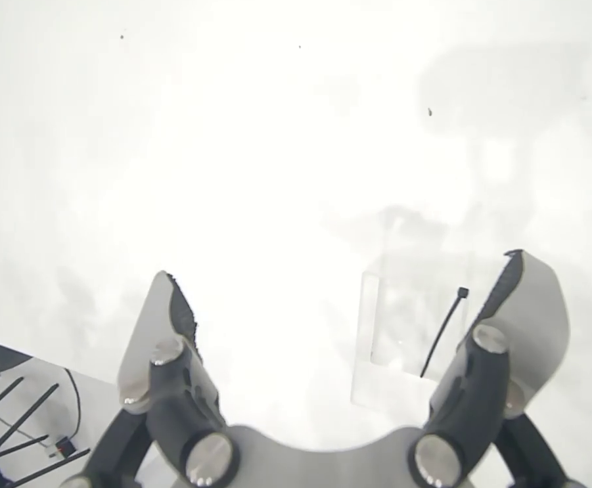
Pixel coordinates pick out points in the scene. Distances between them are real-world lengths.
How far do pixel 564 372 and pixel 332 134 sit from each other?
207 millimetres

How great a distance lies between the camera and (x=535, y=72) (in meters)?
0.138

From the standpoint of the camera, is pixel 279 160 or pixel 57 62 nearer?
pixel 279 160

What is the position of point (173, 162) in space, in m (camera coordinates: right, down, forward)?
(-0.097, -0.066, 0.262)

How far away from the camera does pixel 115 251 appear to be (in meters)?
0.329

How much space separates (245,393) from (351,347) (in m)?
0.133

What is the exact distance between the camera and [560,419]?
16.4 centimetres

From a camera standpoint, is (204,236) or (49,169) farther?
(49,169)

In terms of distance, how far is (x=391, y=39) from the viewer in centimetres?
16.5

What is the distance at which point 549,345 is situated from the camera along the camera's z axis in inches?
2.47

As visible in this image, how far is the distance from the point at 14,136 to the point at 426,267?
42.5 centimetres

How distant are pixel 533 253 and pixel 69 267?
45.2 centimetres

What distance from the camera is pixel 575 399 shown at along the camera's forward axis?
0.519ft

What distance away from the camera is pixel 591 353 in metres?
0.150

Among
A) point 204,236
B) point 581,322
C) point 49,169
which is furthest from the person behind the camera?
point 49,169

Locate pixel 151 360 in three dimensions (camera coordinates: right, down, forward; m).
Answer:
(-0.038, 0.032, 0.084)

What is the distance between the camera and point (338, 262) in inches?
8.38
